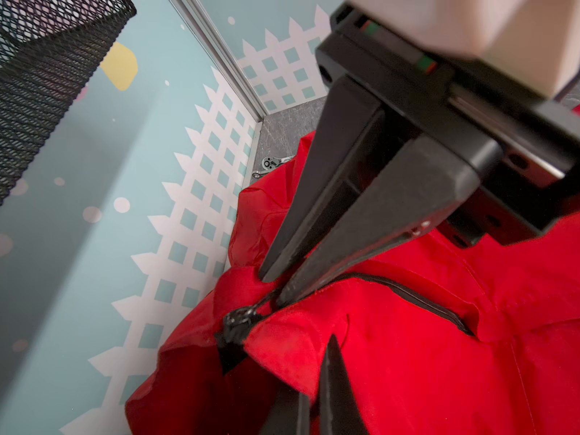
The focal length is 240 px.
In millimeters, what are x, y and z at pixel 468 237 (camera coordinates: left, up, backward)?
(-75, -8, -96)

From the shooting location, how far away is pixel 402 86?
7.1 cm

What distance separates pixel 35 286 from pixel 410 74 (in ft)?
1.28

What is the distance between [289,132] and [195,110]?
20.5 centimetres

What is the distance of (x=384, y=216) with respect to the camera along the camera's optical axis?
0.07m

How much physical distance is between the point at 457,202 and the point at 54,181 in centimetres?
40.5

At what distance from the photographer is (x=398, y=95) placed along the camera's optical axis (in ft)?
0.23

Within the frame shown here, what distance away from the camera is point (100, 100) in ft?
1.19

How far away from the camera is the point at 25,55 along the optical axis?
0.24 metres

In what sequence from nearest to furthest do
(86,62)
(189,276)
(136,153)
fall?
(86,62), (136,153), (189,276)

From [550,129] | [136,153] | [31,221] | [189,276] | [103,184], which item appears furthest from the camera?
[189,276]

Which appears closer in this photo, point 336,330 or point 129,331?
point 336,330

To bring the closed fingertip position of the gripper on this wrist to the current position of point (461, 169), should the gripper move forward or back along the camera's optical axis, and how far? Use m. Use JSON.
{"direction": "back", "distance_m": 0.035}

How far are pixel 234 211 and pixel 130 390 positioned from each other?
12.98 inches

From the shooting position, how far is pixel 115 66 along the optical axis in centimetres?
38.4

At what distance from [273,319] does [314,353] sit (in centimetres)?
1.6

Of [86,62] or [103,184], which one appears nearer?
[86,62]

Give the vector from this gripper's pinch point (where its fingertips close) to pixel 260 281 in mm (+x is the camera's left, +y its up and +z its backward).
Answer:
(21, 24, -6)

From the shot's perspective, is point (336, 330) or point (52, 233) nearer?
point (336, 330)

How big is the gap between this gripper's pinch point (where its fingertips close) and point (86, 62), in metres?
0.24

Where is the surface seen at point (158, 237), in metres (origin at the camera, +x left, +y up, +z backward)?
(0.206, -0.029, -0.410)

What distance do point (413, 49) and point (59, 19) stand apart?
323 mm

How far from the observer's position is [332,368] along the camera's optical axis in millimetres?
75

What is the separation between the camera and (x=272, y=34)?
533 mm

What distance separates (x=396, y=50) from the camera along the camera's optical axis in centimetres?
7.5

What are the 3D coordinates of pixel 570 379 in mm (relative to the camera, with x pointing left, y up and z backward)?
(-243, -132, -190)

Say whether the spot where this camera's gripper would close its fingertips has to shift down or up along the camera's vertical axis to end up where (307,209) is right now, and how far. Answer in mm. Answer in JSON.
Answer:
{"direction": "up", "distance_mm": 51}
